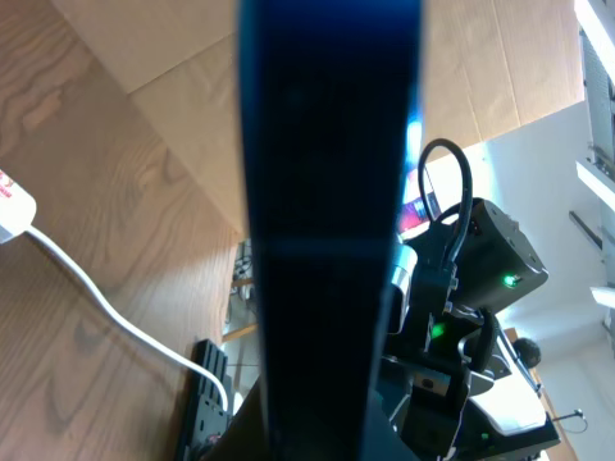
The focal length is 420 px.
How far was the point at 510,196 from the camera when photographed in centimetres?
406.7

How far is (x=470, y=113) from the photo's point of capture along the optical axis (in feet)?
2.585

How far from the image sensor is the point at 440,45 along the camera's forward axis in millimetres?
715

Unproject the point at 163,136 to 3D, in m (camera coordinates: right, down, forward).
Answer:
(-0.297, -0.194, 0.861)

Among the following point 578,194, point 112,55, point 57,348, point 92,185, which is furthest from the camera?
point 578,194

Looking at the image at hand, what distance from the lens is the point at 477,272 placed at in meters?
0.250

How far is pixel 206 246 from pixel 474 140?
1.898ft

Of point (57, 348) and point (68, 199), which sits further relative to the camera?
point (68, 199)

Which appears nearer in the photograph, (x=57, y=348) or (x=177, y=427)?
(x=177, y=427)

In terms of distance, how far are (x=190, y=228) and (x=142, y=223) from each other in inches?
5.44

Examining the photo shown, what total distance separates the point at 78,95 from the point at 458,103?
658mm

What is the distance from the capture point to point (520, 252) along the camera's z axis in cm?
24.6

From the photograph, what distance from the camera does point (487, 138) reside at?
0.817m

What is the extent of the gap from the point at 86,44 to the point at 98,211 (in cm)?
34.6

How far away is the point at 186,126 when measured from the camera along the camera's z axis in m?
0.846

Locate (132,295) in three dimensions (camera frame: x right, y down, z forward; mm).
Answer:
(-253, 93, 603)

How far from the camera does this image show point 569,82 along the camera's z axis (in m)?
0.753

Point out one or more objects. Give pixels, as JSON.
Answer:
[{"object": "phone", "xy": [329, 192]}]
